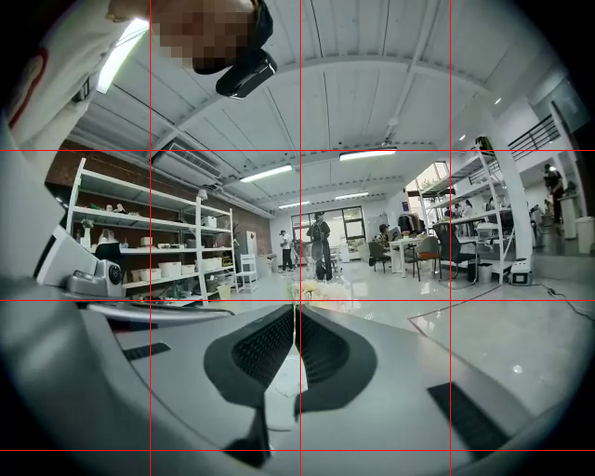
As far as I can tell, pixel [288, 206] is 5.48 m from the camera.
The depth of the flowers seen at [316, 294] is 0.30 m.
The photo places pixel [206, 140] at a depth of 2.03 m.
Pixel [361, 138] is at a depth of 2.37 m.
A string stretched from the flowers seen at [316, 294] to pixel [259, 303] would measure 2.37 m.
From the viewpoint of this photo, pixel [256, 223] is 5.62 m away.
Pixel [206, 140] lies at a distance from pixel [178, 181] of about 1.16 m.
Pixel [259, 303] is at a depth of 2.31 m.
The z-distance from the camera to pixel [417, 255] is 2.09 m.
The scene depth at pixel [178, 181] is 2.43 m.
